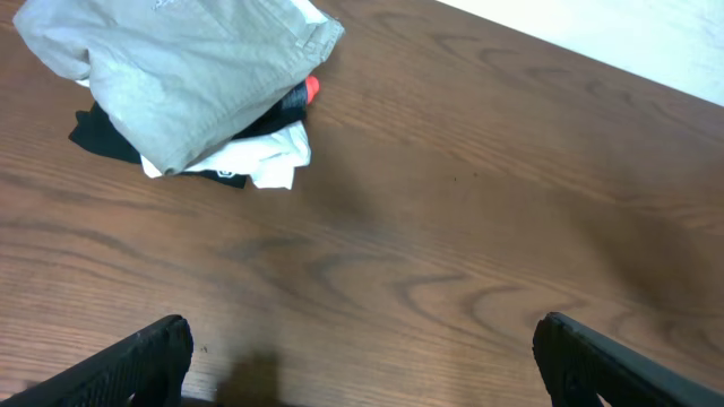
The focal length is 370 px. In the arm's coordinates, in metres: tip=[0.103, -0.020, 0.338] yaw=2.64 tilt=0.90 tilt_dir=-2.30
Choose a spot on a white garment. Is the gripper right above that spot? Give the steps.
White garment: at (265, 157)
Spot straight below the gripper: (277, 355)
Error right in the picture ≈ -0.039 m
Error up in the picture ≈ 0.218 m
Picture right, in the arm's axes = (cos(yaw), sin(yaw)) = (cos(2.64), sin(2.64)) = (-0.877, 0.481)
Picture up, in the arm's axes = (-sin(yaw), cos(yaw)) = (-0.481, -0.877)
Move = error right × picture right + error up × picture up = -0.039 × (-0.877, 0.481) + 0.218 × (-0.481, -0.877) = (-0.071, -0.210) m
Target = tip + move = (0.103, -0.020) + (-0.071, -0.210) = (0.032, -0.230) m
Distance to move = √((-0.071)² + (-0.210)²) = 0.222 m
Lined up (within 0.02 m)? 0.222 ≥ 0.02, so no
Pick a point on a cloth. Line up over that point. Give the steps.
Cloth: at (189, 63)
Spot straight below the gripper: (277, 355)
Error right in the picture ≈ -0.113 m
Error up in the picture ≈ 0.242 m
Picture right, in the arm's axes = (cos(yaw), sin(yaw)) = (cos(2.64), sin(2.64)) = (-0.877, 0.481)
Picture up, in the arm's axes = (-sin(yaw), cos(yaw)) = (-0.481, -0.877)
Move = error right × picture right + error up × picture up = -0.113 × (-0.877, 0.481) + 0.242 × (-0.481, -0.877) = (-0.017, -0.267) m
Target = tip + move = (0.103, -0.020) + (-0.017, -0.267) = (0.086, -0.287) m
Distance to move = √((-0.017)² + (-0.267)²) = 0.268 m
Lined up already (within 0.02 m)? 0.268 ≥ 0.02, so no
